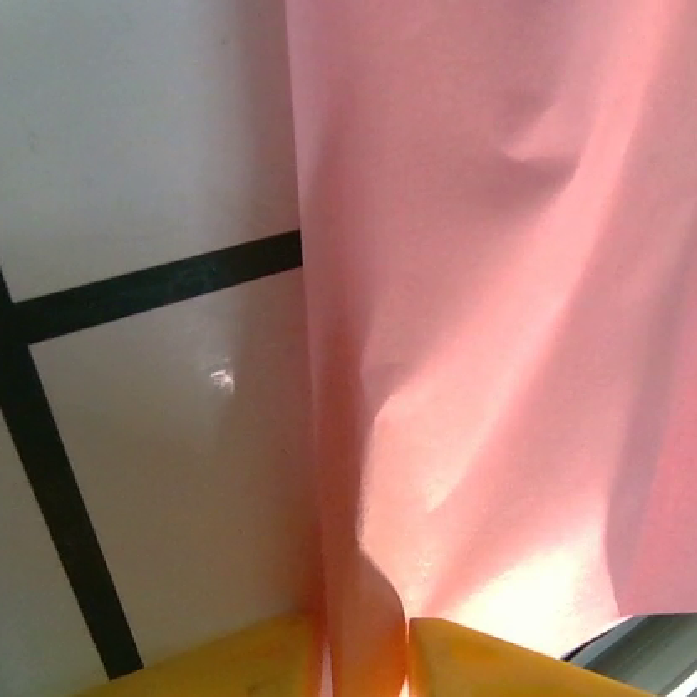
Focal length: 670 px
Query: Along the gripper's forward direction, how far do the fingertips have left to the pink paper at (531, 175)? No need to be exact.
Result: 2 centimeters along the approach axis.
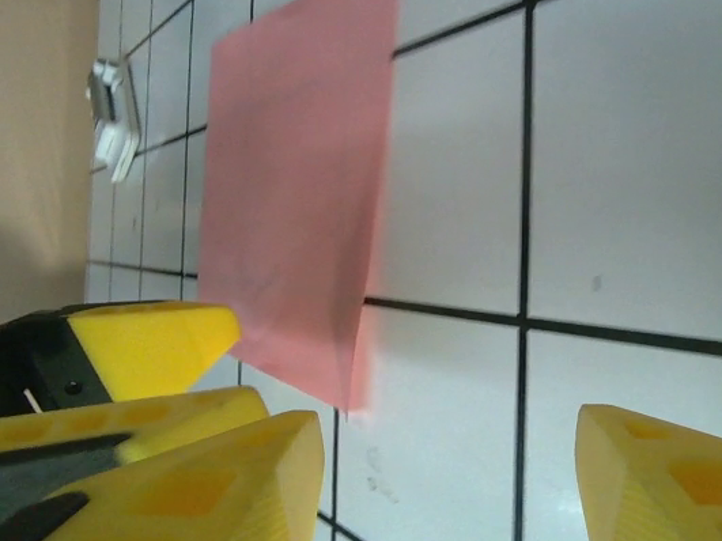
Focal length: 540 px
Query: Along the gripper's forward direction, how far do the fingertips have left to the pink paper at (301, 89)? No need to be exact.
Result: 21 centimeters along the approach axis.
